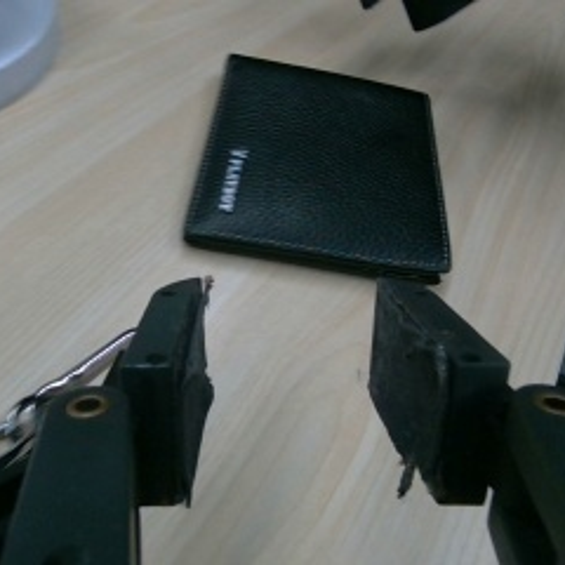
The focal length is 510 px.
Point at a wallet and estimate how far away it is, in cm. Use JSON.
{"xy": [316, 194], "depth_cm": 20.0}
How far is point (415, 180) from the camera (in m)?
0.216
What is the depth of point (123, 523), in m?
0.051
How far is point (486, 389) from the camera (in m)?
0.072
